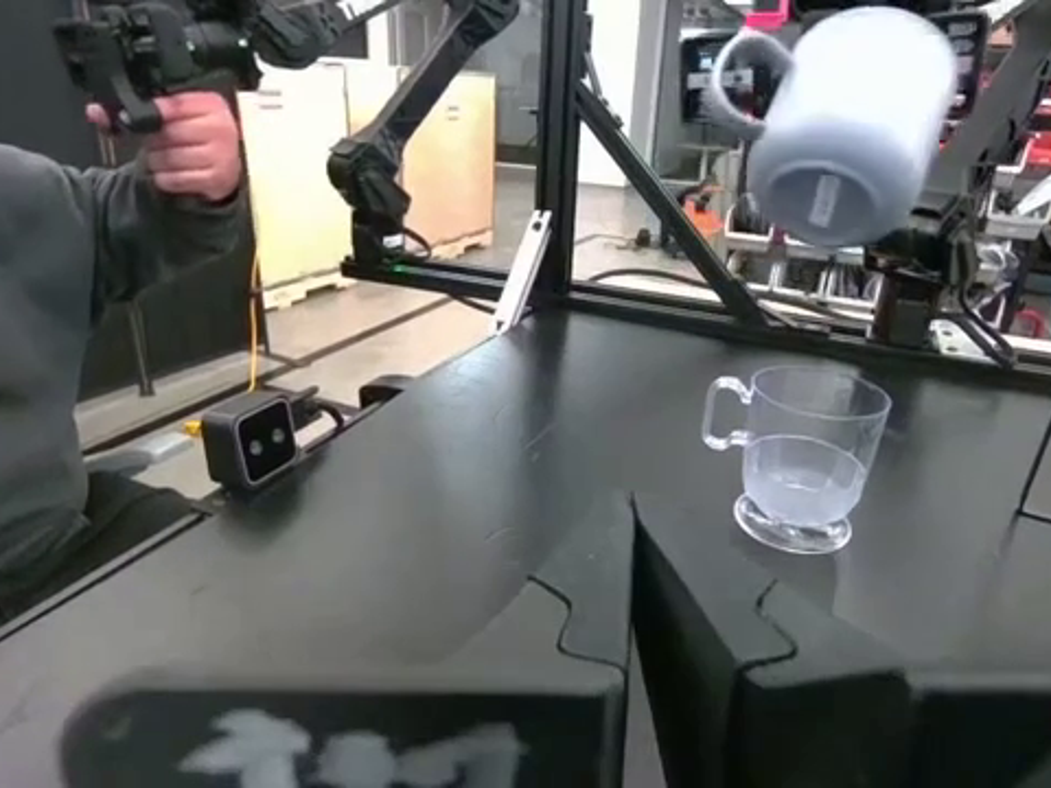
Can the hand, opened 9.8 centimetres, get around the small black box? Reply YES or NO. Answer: YES.
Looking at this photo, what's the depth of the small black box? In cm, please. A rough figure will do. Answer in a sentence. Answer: The z-distance from the camera to the small black box is 41 centimetres.
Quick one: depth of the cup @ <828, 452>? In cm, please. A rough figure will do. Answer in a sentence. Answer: Looking through the camera, the cup @ <828, 452> is about 37 centimetres away.
